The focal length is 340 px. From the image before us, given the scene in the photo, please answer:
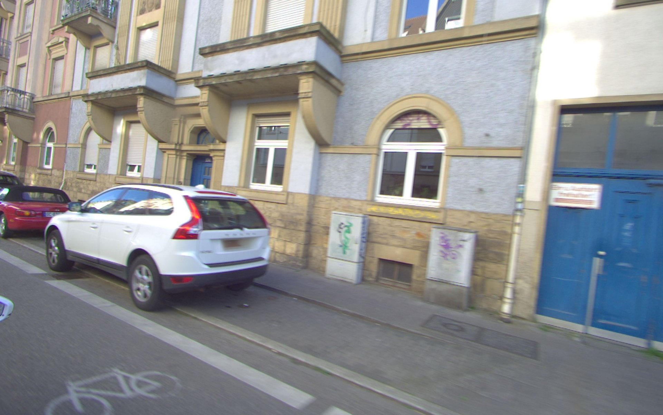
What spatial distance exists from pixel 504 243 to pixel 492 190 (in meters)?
0.95

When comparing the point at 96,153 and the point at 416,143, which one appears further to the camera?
the point at 96,153

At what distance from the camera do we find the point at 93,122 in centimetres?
1239

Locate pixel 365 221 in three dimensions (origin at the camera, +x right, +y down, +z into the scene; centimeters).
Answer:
(70, 10, 727)

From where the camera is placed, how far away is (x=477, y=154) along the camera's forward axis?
6.37 m

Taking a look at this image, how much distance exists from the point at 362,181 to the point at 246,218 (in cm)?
333

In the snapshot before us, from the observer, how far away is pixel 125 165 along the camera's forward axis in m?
12.6

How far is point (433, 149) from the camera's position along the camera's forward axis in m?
7.04

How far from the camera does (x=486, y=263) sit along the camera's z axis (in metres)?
6.22

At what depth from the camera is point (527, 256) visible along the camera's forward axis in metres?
5.94

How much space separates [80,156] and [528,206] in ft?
55.7

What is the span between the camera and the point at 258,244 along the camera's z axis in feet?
17.2

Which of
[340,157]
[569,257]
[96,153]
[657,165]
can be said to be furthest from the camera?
[96,153]

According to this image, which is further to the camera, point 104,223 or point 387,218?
point 387,218

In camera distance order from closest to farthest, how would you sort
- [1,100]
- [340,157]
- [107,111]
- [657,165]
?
[340,157]
[657,165]
[107,111]
[1,100]

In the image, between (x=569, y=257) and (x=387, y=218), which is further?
(x=387, y=218)

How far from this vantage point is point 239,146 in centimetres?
935

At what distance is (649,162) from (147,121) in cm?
1495

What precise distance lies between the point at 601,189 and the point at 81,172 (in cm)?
1793

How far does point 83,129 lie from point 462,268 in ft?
53.4

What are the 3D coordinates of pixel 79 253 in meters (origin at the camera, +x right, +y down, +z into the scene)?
(-4.09, 0.57, 5.51)

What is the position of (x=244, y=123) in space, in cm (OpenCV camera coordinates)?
(-240, -243, 930)

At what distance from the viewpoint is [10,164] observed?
19.0m
